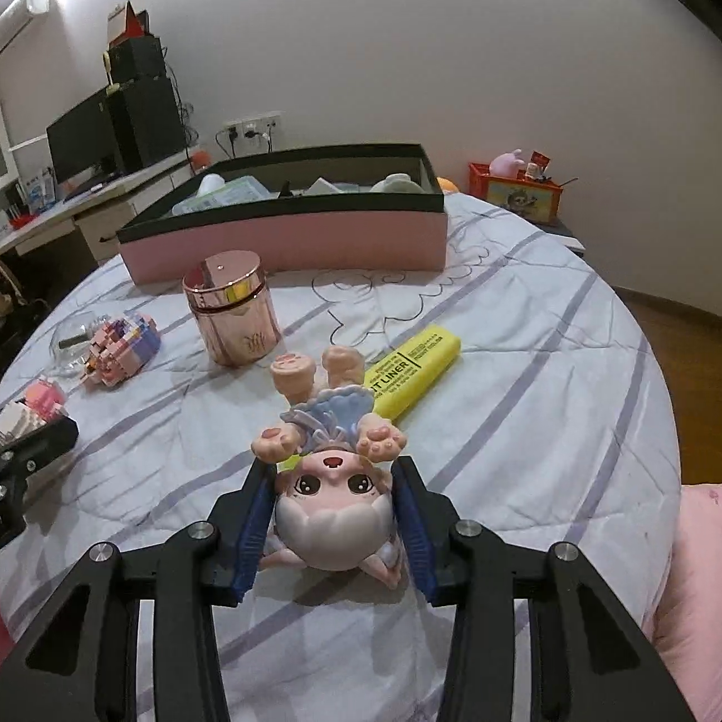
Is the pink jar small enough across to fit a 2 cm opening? No.
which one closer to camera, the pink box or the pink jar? The pink jar.
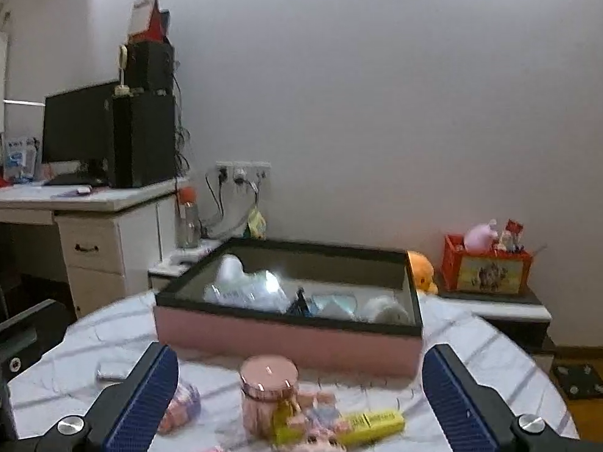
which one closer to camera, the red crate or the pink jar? The pink jar.
